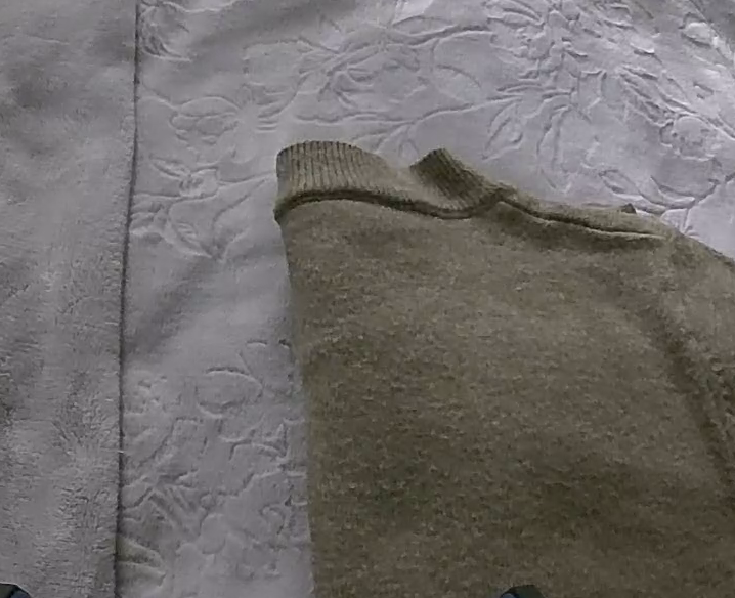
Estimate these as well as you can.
Input: Looking at this photo, what's the depth of point [590, 484]? I need it in centimeters.
Output: Approximately 19 cm.
Input: From the camera, how far is point [81, 263]? I need it in centimeters.
Output: Approximately 23 cm.
Input: At what distance from the camera does point [505, 50] appear? I need it in centimeters.
Output: Approximately 30 cm.
Input: How far into the scene is point [412, 444], counting from the camera? I need it in centimeters.
Output: Approximately 19 cm.
Input: How far is point [526, 92] from where the picture was taken? I need it in centimeters.
Output: Approximately 29 cm.
Input: From where this photo was taken, how far away is point [476, 415]? I need it in centimeters.
Output: Approximately 20 cm.
Input: What's the camera's distance to point [590, 499]? I need it in centimeters.
Output: Approximately 19 cm.
